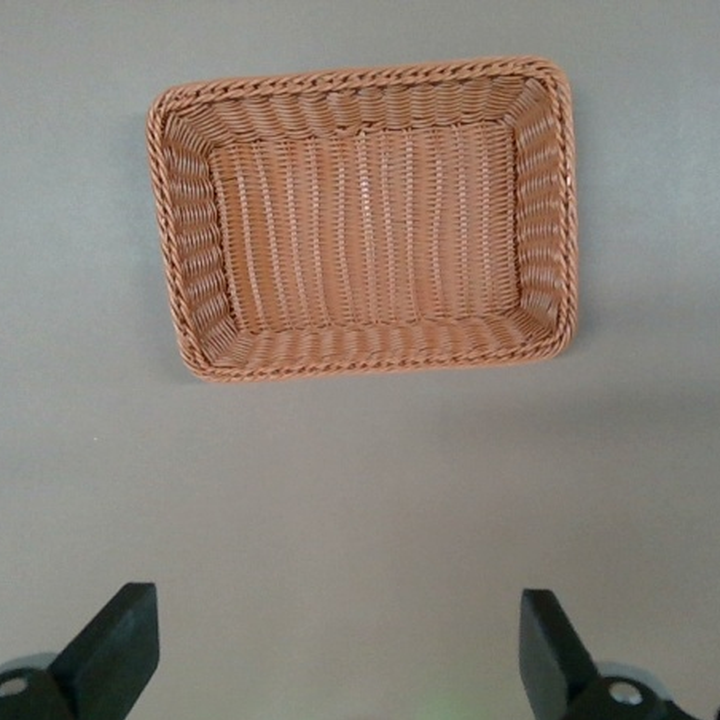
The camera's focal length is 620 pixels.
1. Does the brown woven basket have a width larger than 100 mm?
yes
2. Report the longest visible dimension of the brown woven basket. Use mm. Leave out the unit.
346
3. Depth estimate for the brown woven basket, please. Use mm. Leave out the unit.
571
